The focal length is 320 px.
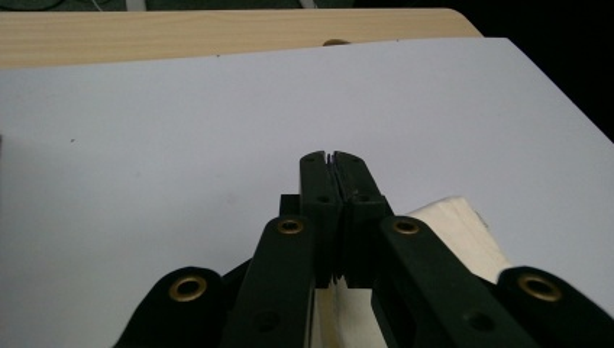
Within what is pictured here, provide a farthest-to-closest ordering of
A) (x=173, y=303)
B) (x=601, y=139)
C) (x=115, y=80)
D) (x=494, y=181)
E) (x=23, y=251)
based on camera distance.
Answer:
1. (x=601, y=139)
2. (x=494, y=181)
3. (x=115, y=80)
4. (x=23, y=251)
5. (x=173, y=303)

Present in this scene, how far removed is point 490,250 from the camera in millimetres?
239

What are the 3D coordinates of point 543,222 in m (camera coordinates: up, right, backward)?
(-0.041, 0.203, -0.267)

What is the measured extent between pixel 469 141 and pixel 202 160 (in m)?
0.243

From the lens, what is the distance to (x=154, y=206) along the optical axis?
20.2 centimetres

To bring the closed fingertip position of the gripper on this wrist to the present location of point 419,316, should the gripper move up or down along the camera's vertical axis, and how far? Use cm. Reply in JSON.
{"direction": "down", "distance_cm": 1.8}

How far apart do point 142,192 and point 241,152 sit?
72mm

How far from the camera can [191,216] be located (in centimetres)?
20.4

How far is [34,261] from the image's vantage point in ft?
0.562

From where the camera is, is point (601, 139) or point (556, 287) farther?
point (601, 139)

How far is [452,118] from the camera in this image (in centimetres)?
31.1

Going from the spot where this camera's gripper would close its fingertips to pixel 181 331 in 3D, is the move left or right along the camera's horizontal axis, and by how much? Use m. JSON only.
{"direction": "left", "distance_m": 0.030}

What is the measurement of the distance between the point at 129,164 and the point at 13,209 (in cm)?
6.5

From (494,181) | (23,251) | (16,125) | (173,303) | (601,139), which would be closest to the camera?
(173,303)

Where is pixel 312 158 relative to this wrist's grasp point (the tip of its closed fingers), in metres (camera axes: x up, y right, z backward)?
(0.013, -0.008, -0.004)

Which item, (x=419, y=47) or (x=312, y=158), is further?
(x=419, y=47)

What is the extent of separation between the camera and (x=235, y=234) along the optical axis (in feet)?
0.669

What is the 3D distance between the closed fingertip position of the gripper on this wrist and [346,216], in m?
0.027

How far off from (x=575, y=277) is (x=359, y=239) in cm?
26.1

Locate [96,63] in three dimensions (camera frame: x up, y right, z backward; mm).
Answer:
(98, -186, -275)

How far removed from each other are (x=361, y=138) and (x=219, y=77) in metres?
0.133

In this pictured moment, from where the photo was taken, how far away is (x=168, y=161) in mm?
220

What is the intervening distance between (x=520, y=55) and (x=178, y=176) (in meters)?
0.444

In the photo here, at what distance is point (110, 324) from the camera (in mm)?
164

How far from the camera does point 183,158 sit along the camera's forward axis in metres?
0.224

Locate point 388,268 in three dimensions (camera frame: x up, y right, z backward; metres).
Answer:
(-0.021, 0.019, -0.071)

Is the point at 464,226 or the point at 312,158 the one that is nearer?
the point at 312,158
